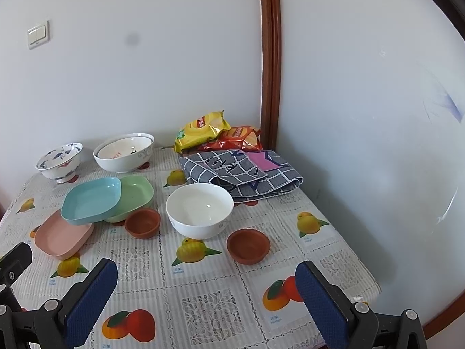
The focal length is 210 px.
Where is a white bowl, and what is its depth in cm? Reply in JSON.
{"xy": [199, 209], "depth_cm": 41.5}
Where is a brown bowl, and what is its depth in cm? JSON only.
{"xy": [248, 246], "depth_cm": 35.1}
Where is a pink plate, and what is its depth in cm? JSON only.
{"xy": [58, 238], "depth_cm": 37.4}
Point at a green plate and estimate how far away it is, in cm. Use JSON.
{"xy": [137, 191], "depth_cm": 50.5}
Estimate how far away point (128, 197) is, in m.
0.487
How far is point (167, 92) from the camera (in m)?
0.640
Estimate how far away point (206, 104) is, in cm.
69.9
